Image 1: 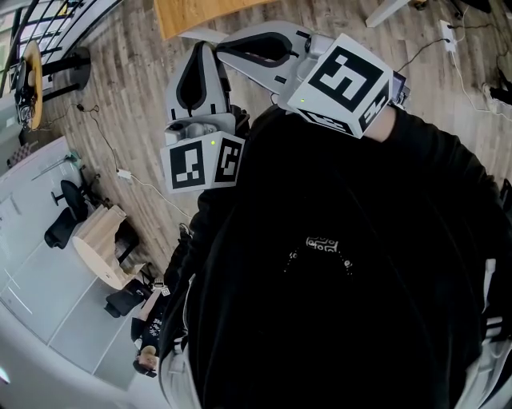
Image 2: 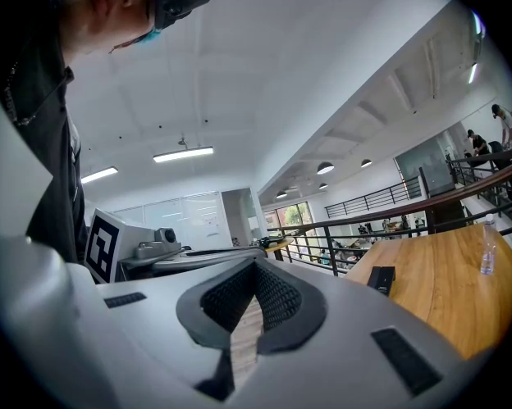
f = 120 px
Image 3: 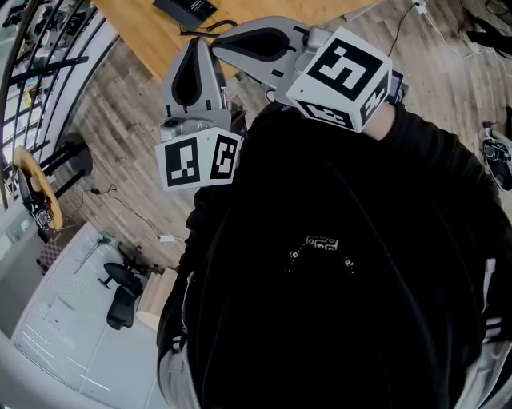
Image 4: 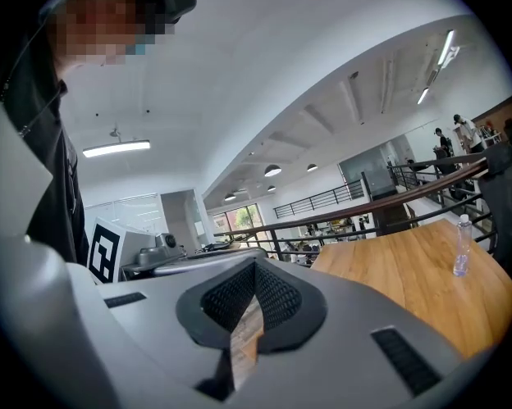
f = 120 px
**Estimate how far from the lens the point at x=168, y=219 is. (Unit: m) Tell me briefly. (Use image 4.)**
4.21 meters.

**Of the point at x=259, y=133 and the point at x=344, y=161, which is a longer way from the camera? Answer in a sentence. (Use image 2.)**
The point at x=344, y=161 lies farther out.

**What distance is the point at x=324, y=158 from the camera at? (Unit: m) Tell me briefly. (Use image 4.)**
Roughly 5.78 meters from the viewpoint.

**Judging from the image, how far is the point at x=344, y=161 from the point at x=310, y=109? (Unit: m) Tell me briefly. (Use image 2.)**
Roughly 6.11 meters in a straight line.

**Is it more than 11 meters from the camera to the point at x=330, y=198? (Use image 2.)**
no

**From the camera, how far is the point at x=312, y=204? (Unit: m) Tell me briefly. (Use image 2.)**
Maybe 7.49 meters.

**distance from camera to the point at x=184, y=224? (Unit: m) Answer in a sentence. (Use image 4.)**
It's 4.60 meters away.

